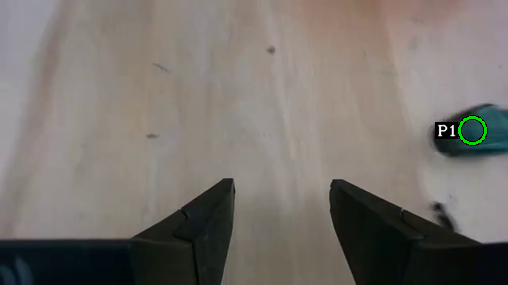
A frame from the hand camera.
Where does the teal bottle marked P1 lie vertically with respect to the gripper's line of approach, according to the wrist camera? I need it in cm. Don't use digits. up two centimetres
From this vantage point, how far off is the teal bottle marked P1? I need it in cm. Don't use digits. twelve centimetres
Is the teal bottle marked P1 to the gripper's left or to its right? right
